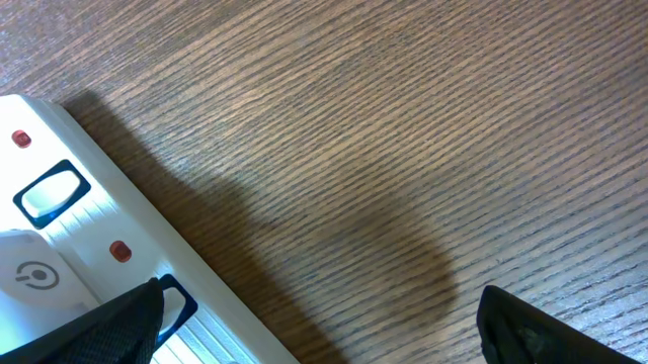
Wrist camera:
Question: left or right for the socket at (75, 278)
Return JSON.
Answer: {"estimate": "left"}

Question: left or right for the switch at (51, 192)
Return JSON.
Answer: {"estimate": "left"}

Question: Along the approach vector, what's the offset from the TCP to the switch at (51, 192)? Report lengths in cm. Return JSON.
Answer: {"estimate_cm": 2.5}

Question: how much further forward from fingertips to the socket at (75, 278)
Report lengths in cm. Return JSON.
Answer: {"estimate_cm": 0.5}

